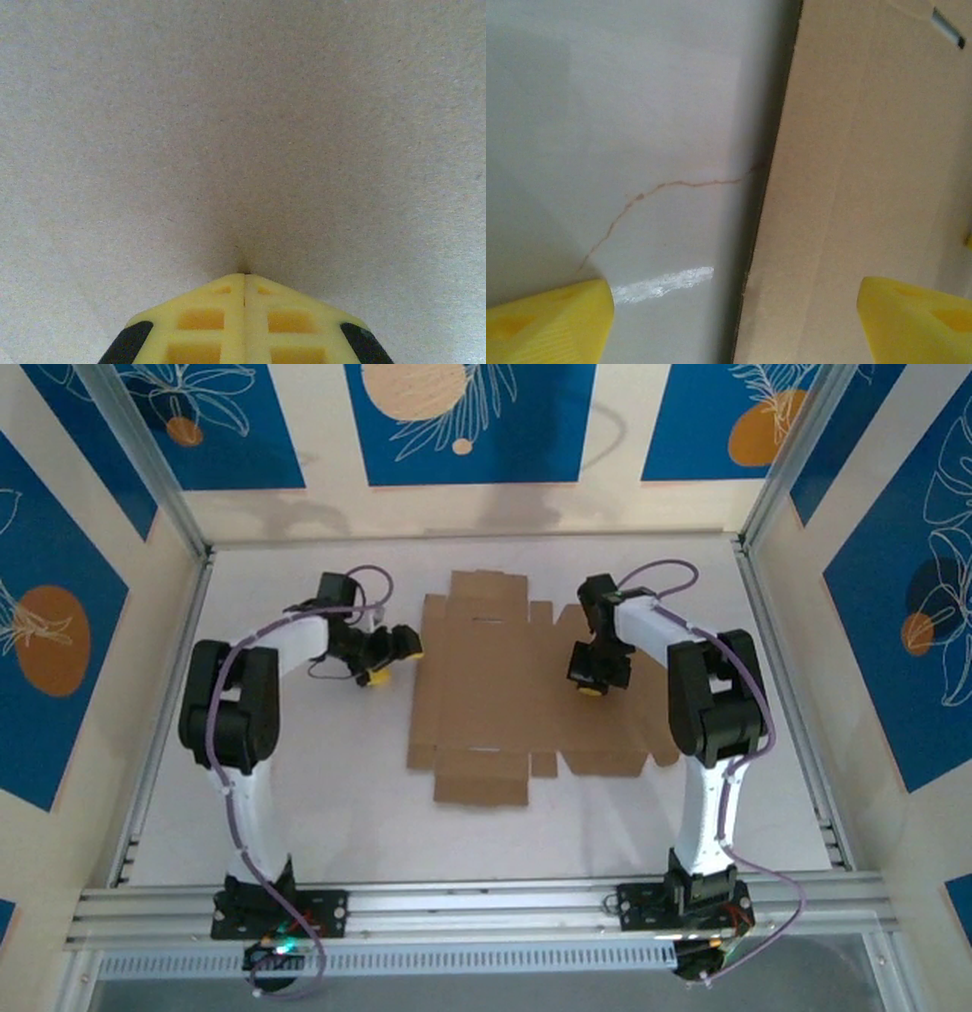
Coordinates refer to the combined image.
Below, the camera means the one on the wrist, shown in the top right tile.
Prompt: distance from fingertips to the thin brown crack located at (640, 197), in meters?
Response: 0.042 meters

